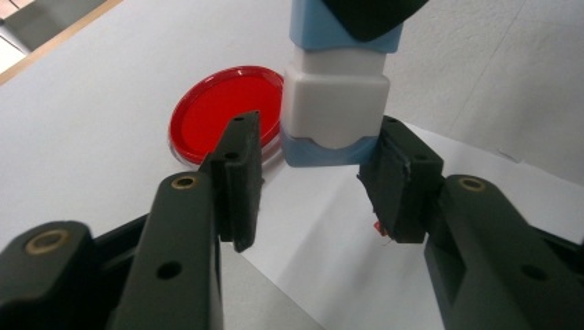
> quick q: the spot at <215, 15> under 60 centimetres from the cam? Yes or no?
Yes
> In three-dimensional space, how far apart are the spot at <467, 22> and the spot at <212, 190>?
Around 20.2 centimetres
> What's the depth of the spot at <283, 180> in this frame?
Around 15.6 centimetres
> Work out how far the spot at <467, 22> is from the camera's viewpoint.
Around 19.0 centimetres
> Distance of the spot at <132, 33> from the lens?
Around 29.4 centimetres
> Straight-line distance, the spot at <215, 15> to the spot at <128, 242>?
Around 26.0 centimetres
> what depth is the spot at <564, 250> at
Around 6.2 centimetres
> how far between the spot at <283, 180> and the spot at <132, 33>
Around 24.9 centimetres
